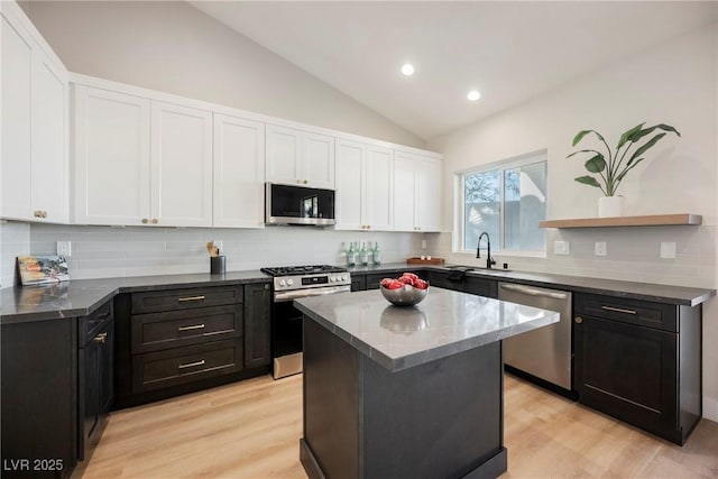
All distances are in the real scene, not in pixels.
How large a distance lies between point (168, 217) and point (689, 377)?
3865 millimetres

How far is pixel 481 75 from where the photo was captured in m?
3.03

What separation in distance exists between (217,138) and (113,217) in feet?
3.37

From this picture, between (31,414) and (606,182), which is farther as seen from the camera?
(606,182)

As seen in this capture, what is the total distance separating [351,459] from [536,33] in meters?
3.13

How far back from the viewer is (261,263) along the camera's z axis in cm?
328

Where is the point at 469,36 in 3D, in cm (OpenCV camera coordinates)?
(94, -172, 262)

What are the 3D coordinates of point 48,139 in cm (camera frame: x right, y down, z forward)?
(-201, -65, 200)

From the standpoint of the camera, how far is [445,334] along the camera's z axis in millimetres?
1127

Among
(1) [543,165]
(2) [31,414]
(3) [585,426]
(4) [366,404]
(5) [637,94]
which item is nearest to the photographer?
(4) [366,404]

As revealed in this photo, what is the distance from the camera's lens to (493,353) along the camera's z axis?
159 cm

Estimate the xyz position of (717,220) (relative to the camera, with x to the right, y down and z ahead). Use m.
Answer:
(2.41, -0.13, 2.08)

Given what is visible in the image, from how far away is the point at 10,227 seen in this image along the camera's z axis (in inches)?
82.8

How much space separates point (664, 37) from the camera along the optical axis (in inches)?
90.1

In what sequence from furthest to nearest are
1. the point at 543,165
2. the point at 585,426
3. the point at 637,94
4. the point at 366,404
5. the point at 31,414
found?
the point at 543,165
the point at 637,94
the point at 585,426
the point at 31,414
the point at 366,404

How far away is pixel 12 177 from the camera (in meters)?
1.68

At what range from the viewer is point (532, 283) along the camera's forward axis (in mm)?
2537

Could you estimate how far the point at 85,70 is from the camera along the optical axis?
2551 mm

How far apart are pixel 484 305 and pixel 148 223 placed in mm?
2547

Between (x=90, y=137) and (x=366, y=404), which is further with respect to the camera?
(x=90, y=137)

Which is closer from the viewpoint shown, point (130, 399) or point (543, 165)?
point (130, 399)

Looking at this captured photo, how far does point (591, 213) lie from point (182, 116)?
3.63 meters

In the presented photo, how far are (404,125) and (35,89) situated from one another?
140 inches
